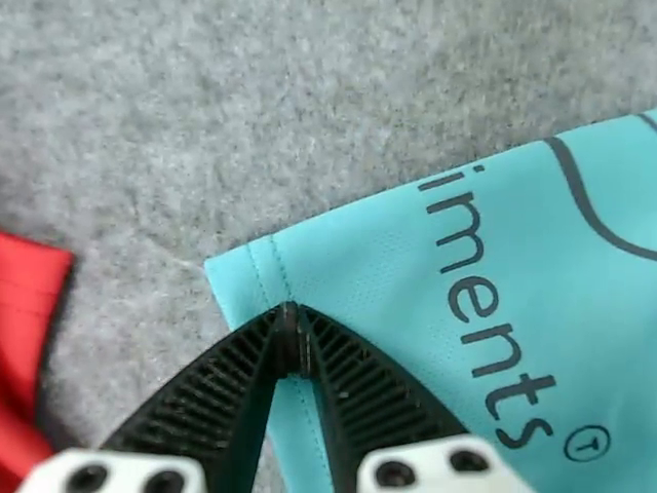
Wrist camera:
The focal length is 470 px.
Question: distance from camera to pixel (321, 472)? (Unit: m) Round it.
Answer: Roughly 0.12 m.

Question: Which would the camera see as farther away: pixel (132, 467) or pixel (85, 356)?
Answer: Pixel (85, 356).

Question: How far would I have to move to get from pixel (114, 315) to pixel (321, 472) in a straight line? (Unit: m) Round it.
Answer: Roughly 0.07 m.

